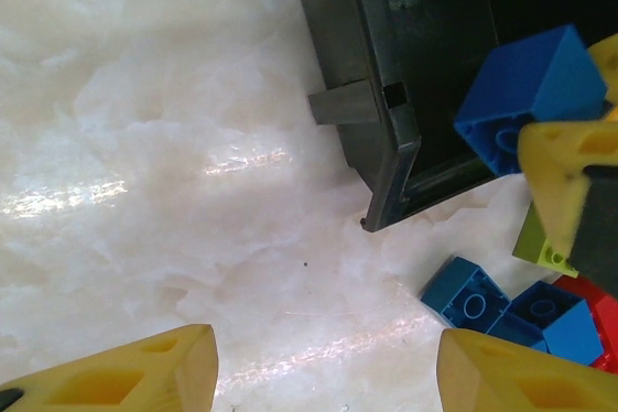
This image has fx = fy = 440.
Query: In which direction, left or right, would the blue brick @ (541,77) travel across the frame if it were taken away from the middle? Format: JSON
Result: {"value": "right"}
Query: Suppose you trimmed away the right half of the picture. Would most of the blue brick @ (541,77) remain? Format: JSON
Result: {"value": "no"}
